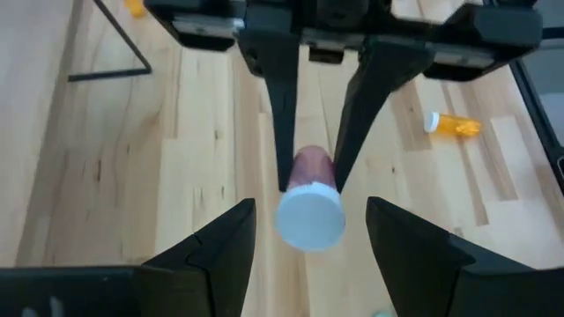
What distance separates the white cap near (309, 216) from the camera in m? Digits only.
0.104
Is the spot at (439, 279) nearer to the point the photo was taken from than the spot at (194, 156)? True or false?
true
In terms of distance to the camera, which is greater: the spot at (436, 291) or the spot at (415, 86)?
spot at (415, 86)
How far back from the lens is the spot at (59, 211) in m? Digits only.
0.350
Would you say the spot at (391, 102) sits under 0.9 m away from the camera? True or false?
true
